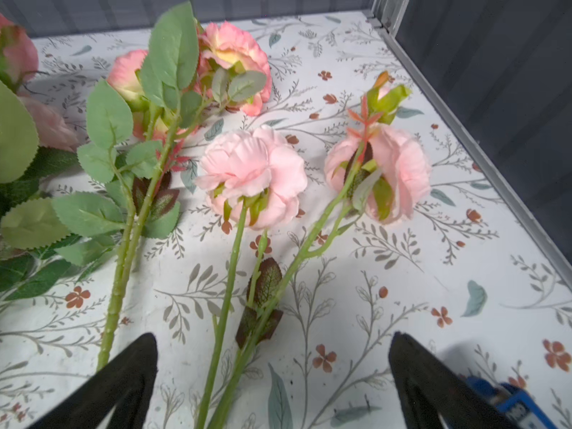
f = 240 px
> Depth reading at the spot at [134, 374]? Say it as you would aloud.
Eight centimetres.
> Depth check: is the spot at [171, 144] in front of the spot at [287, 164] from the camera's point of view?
No.
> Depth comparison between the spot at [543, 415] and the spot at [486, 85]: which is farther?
The spot at [486, 85].
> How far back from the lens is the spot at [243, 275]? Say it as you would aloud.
Seventeen centimetres.
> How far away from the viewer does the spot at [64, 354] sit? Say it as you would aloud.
Fourteen centimetres.
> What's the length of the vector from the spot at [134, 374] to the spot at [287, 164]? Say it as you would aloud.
Thirteen centimetres.
